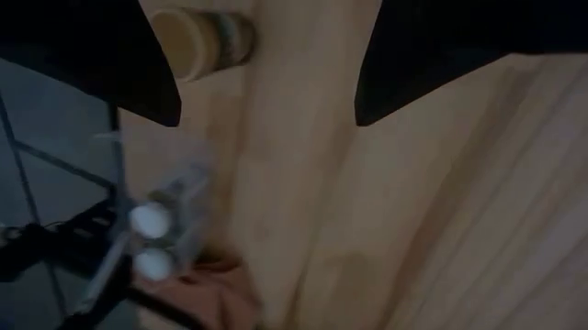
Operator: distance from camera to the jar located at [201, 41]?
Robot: 23.2 cm
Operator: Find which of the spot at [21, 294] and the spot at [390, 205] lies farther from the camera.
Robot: the spot at [21, 294]
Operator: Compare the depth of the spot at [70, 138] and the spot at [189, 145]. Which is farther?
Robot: the spot at [70, 138]
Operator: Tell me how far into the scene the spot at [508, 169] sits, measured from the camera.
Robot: 30.0 cm
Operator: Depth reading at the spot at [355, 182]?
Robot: 36.2 cm
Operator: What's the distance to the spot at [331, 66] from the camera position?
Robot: 31.3 cm
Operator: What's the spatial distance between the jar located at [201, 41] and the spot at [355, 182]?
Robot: 23.1 cm
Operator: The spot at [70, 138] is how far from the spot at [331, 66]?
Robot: 215.8 cm
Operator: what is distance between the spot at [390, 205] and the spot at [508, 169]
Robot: 12.5 cm
